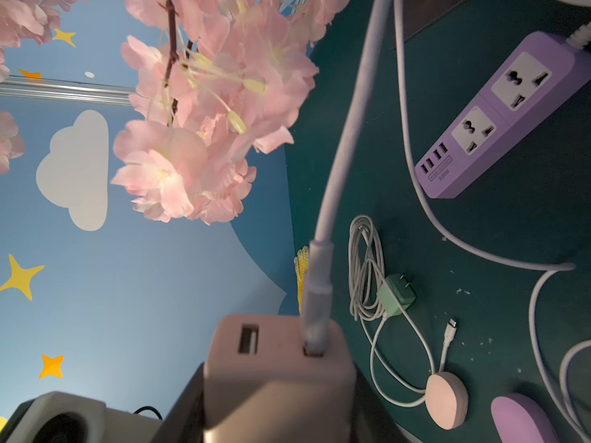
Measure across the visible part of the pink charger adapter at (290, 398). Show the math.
Real size: about 3.9 cm
Endpoints: (203, 398), (352, 398)
Size in pixels = 352 - 203 = 149 px
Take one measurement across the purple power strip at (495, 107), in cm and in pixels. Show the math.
Real size: about 5.7 cm
Endpoints: (480, 90), (521, 138)
Size in pixels = sqrt((521 - 480)^2 + (138 - 90)^2) = 63 px
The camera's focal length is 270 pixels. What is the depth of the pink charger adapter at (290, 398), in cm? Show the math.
Depth = focal length * real size / size in pixels = 270 * 3.9 / 149 = 7.1 cm
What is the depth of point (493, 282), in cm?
28.8
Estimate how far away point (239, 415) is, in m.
0.07
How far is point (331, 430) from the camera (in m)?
0.07
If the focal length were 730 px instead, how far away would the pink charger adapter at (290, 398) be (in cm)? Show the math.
Depth = focal length * real size / size in pixels = 730 * 3.9 / 149 = 19.1 cm
